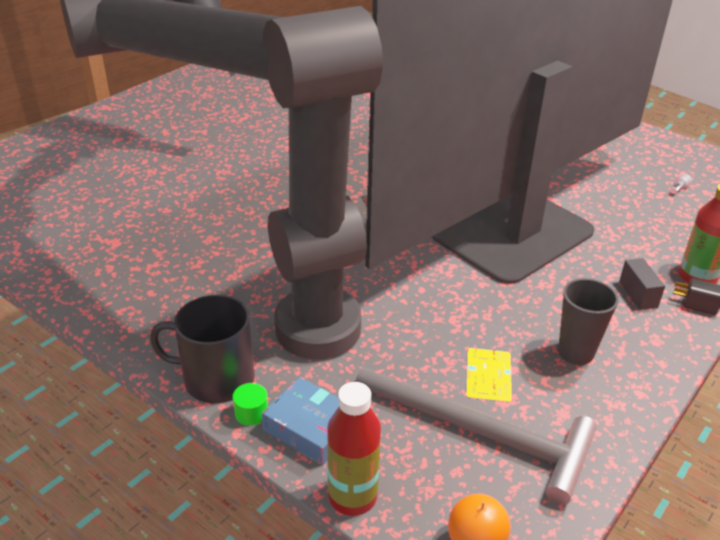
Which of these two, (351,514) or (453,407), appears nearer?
(351,514)

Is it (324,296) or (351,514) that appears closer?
(351,514)

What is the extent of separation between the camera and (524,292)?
3.659 feet

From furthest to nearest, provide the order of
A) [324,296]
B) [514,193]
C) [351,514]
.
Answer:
[514,193]
[324,296]
[351,514]

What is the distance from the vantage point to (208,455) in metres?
2.06

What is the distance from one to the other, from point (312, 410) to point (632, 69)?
747 millimetres

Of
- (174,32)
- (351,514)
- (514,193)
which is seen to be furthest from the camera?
(514,193)

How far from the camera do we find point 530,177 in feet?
3.67

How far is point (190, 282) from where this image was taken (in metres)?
1.12

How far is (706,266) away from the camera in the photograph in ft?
3.64

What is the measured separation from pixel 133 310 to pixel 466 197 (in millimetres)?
482

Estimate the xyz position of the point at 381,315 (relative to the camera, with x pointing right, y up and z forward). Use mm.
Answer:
(29, -62, 1072)

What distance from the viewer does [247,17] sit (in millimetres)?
821

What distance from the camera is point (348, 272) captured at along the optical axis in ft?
3.76

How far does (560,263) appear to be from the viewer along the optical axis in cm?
117.2

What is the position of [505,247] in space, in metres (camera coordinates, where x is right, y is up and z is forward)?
(0.219, 0.035, 1.184)

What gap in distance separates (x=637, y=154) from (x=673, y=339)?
0.50m

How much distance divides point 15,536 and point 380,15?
1.61 m

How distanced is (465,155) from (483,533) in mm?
491

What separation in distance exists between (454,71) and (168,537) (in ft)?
4.58

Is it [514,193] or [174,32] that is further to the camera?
[514,193]

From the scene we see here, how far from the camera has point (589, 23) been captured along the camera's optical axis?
1.08 m

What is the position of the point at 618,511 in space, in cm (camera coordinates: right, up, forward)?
(27.5, -25.6, 83.3)
